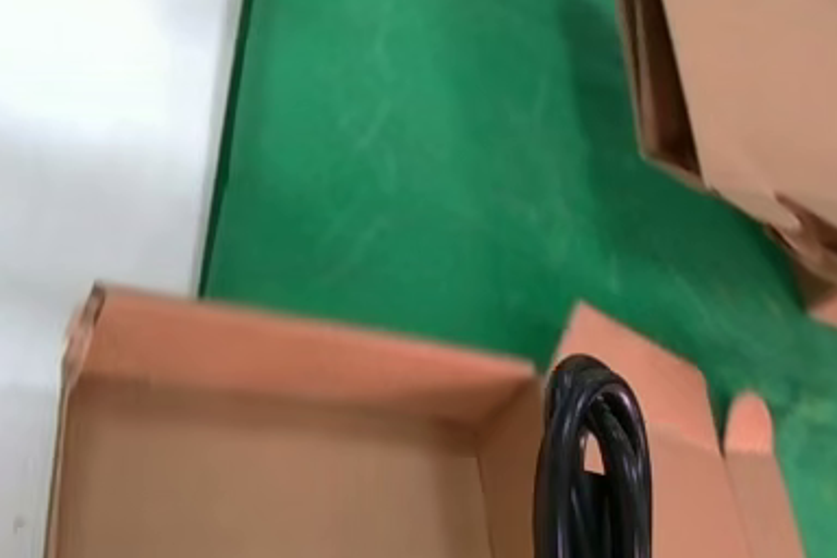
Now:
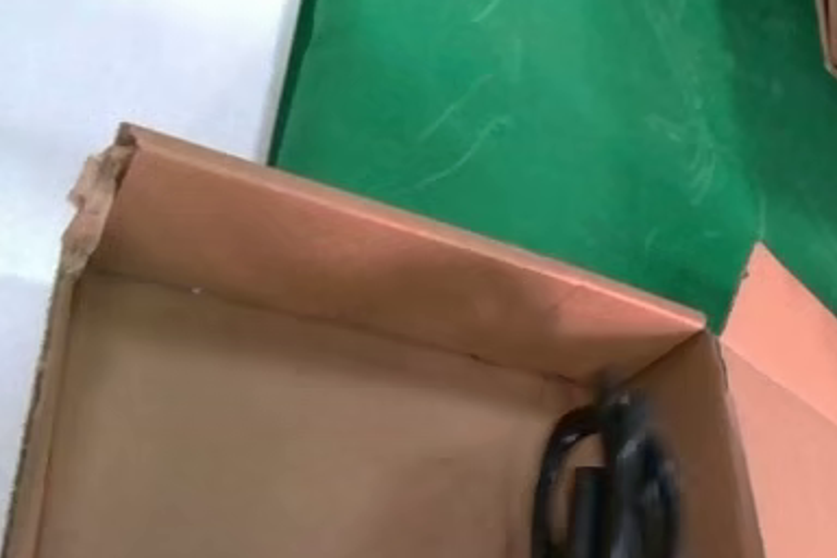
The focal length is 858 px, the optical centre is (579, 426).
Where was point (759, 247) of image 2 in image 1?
[583, 304]
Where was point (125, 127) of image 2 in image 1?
[96, 283]
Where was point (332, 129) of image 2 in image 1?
[248, 251]
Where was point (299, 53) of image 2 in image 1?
[219, 194]
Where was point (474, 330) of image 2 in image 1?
[361, 392]
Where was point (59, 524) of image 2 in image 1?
[71, 552]
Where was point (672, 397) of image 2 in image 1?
[519, 428]
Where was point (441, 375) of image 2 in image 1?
[341, 427]
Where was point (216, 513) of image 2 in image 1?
[179, 538]
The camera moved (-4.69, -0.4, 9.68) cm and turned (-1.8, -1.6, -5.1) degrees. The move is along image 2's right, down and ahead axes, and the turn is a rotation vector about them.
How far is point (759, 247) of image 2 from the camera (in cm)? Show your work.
In image 1: (583, 304)
Lens distortion: small
Without the rotation = (583, 304) rotated by (1.8, 1.6, 5.1) degrees = (619, 278)
Shift in x = 619 - 759 = -140 px
Pixels from centre = 619 - 579 = 40 px
Depth = (focal length * move right - pixels from centre * move ahead) / shift = (858 * (-4.69) - 40 * 9.68) / (-140) = (-4024.02 - 387.2) / (-140) = -4411.22 / (-140) = 31.5 cm
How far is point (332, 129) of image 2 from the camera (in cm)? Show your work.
In image 1: (248, 251)
Lens distortion: small
Without the rotation = (248, 251) rotated by (1.8, 1.6, 5.1) degrees = (291, 197)
Shift in y = 197 - 129 = 68 px
Pixels from centre = 197 - 426 = -229 px
Depth = (focal length * move down - pixels from centre * move ahead) / shift = (858 * (-0.4) - (-229) * 9.68) / 68 = (-343.2 - (-2216.72)) / 68 = 1873.52 / 68 = 27.6 cm
